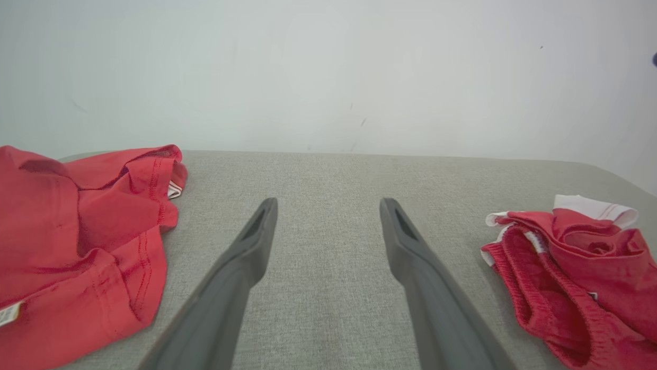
Can you measure the surface at (111, 237) to the surface at (550, 315)? Tell me briefly.
The 3D distance between the surface at (111, 237) and the surface at (550, 315) comes to 0.346 m.
Let me know the depth of the surface at (111, 237). Tell me briefly.
The camera sees the surface at (111, 237) at a depth of 0.211 m.
Range to the surface at (606, 98)? Tell me briefly.
In this image, the depth of the surface at (606, 98) is roughly 0.631 m.
